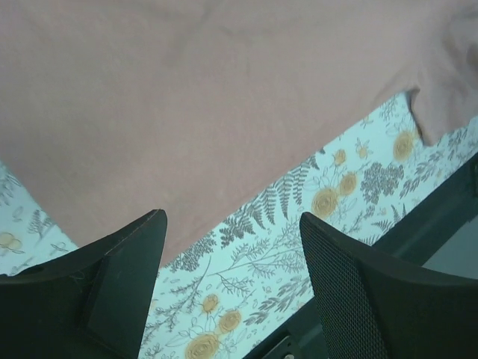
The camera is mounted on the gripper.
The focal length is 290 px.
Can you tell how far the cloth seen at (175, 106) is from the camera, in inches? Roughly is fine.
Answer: It's about 10 inches away.
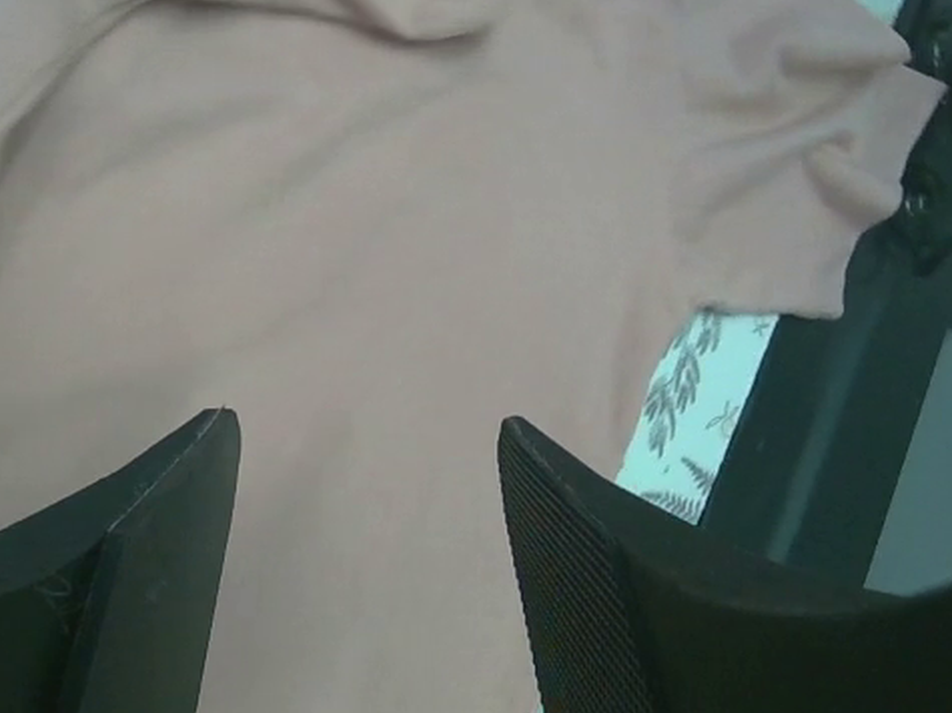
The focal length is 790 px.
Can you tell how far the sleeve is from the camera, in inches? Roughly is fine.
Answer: It's about 15 inches away.
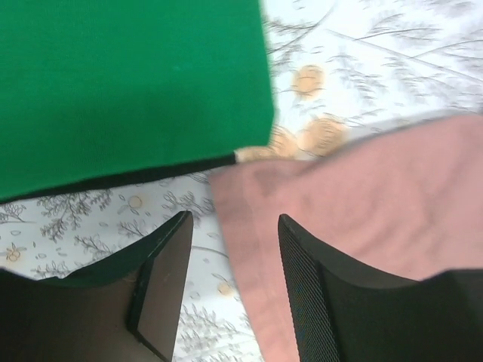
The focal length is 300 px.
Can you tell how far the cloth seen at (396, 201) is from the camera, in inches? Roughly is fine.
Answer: It's about 8 inches away.
